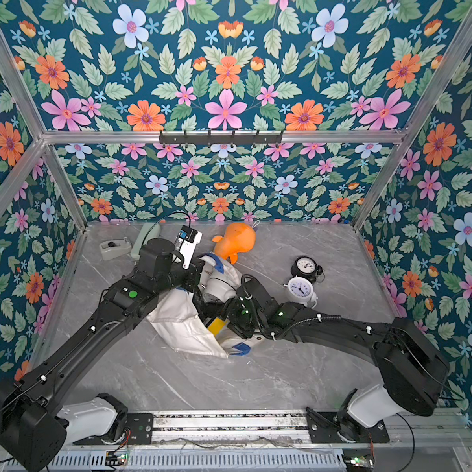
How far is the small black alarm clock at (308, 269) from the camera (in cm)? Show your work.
True size ≈ 12.0 cm
Edges: (292, 265), (323, 273)
Size in the image = √((323 - 292)² + (273 - 265)²) = 32 px
Focal length ≈ 290 px
Depth = focal length · true size / size in the image = 290 · 12.0 / 32 = 108.8 cm
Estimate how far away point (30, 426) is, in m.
0.376
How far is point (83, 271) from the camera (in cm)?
109.7
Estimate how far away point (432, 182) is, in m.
0.864
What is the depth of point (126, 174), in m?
1.085
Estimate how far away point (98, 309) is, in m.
0.512
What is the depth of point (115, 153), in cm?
101.3
